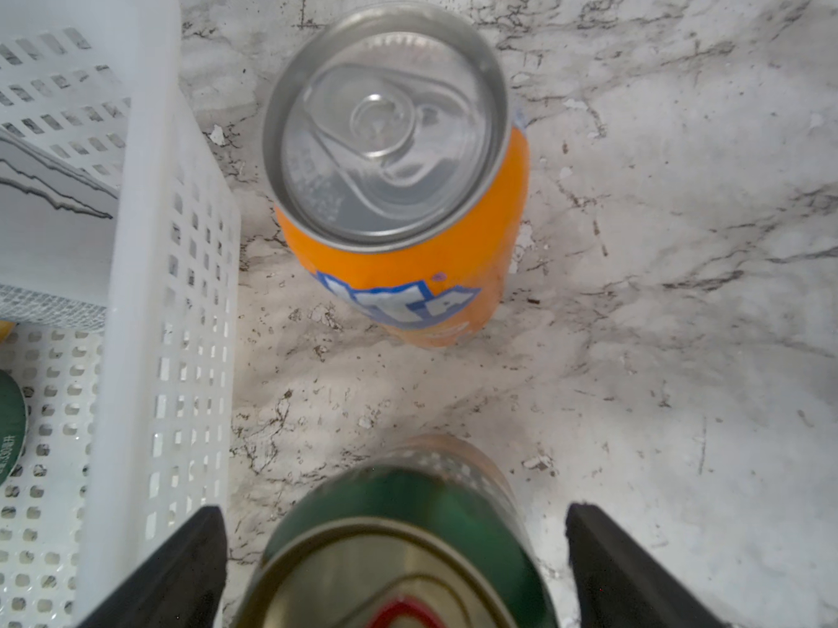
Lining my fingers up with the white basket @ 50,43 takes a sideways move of 0.125 meters to the left.
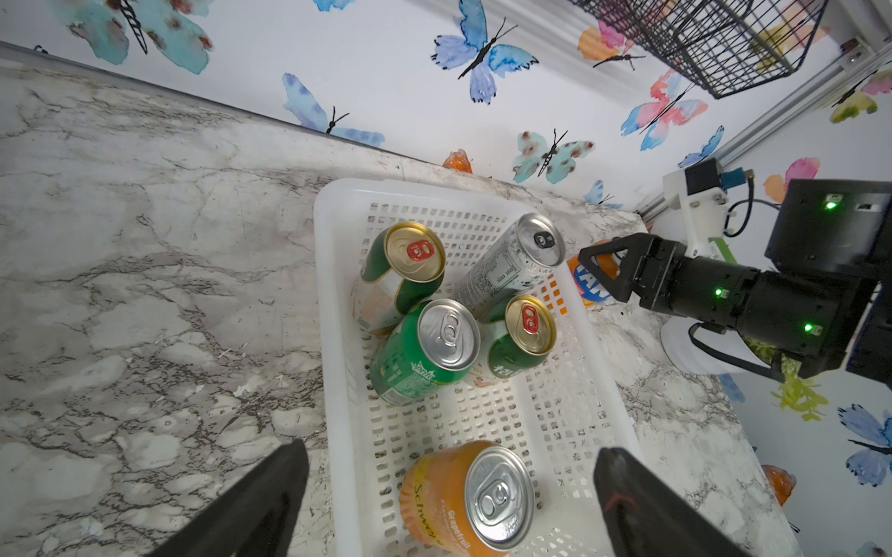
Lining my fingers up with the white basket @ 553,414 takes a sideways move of 0.115 meters to the right.
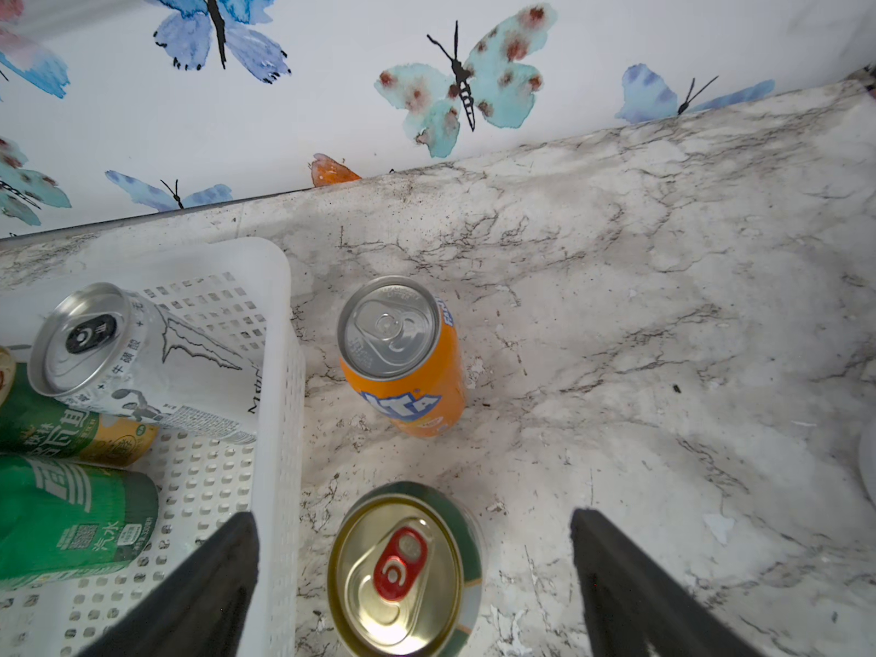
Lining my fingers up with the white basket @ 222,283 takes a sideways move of 0.131 meters to the left.
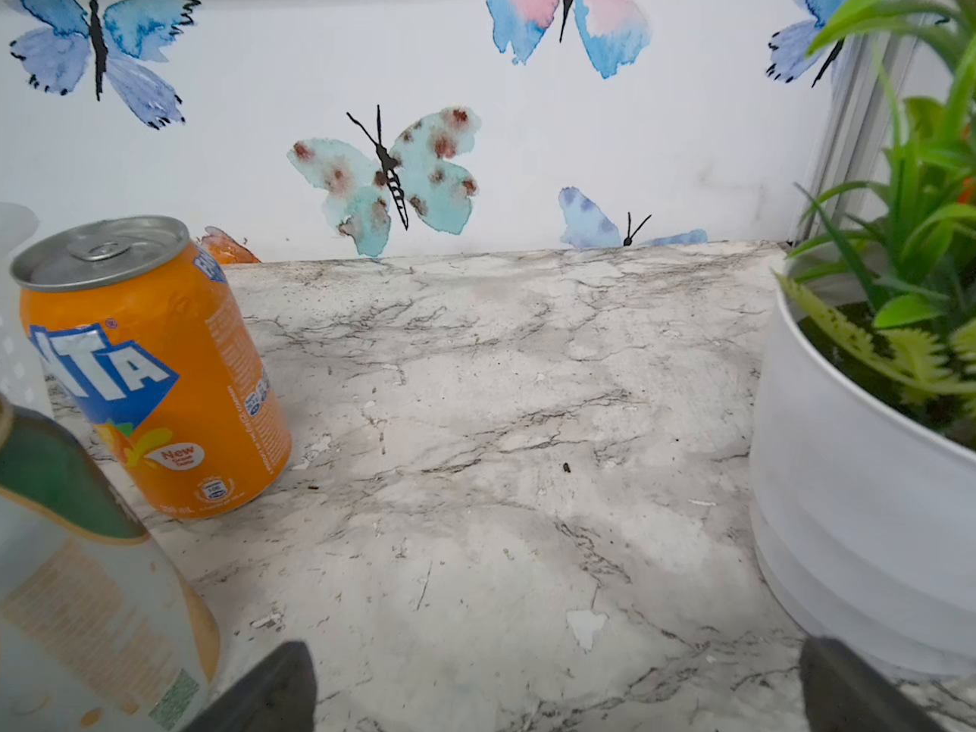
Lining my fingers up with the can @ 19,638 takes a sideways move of 0.124 meters to the left.
